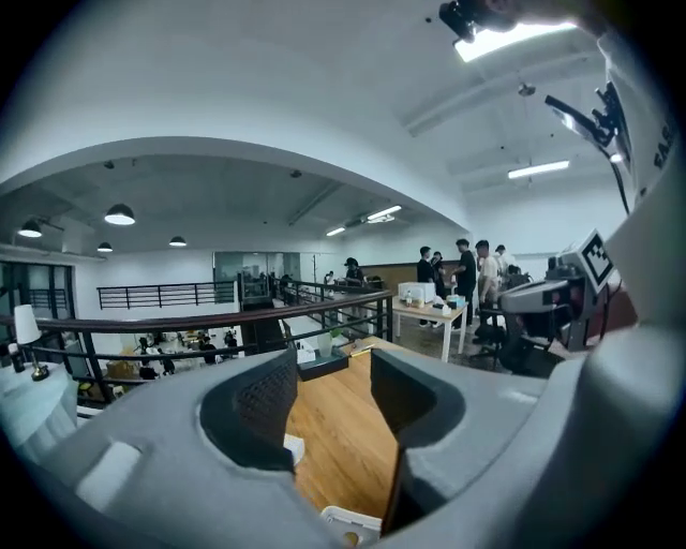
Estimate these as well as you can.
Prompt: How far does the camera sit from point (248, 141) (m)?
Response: About 0.859 meters from the camera.

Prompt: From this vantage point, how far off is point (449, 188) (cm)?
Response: Maybe 288.7 centimeters.

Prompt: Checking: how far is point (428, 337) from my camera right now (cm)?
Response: I'd say 265.3 centimeters.

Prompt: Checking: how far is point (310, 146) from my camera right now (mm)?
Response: Around 1134 millimeters.

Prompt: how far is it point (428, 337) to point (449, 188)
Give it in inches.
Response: It's about 123.1 inches.

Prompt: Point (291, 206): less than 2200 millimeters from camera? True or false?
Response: false

